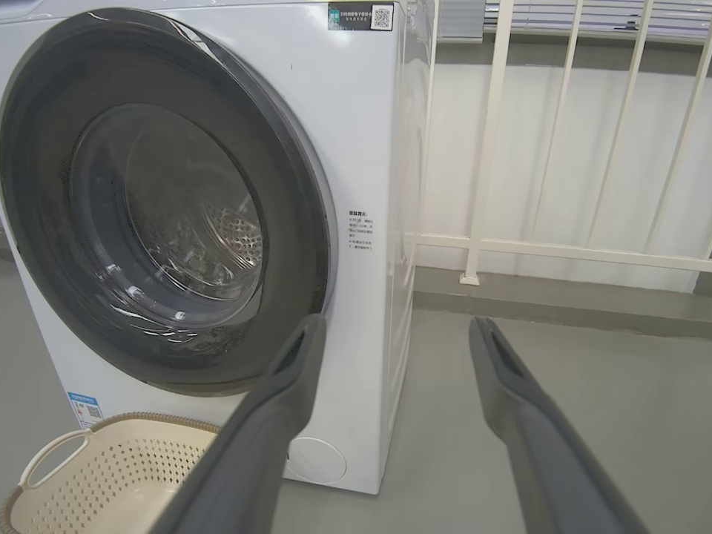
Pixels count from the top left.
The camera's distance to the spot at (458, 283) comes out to 1.235 m.
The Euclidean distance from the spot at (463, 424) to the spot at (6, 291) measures 1.618 m.
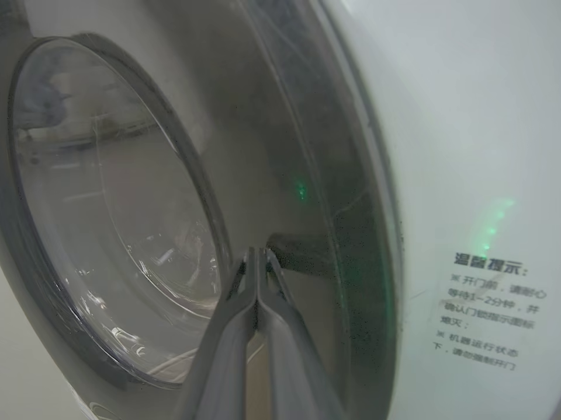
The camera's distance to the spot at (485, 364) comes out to 0.099 m.
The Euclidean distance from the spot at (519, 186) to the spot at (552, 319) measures 0.040 m.
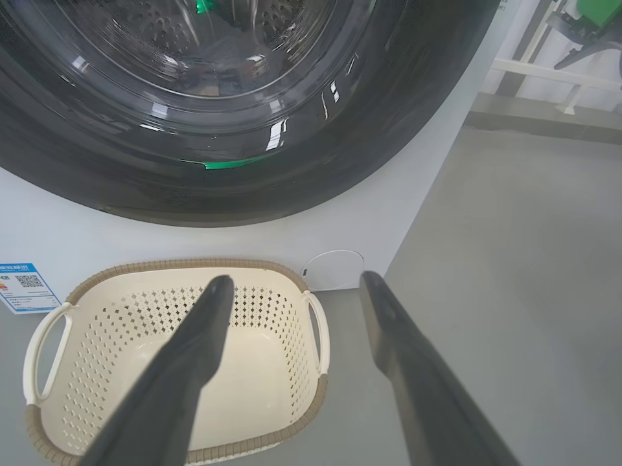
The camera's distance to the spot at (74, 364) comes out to 0.345 m.
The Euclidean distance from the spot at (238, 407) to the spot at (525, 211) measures 0.886 m.
